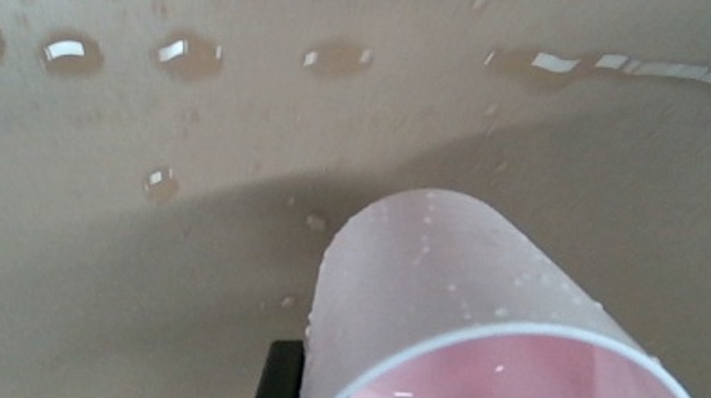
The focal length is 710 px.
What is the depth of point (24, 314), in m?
0.25
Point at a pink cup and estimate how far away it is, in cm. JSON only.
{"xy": [450, 331], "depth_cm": 10.8}
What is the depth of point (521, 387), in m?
0.18
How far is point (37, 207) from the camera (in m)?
0.23
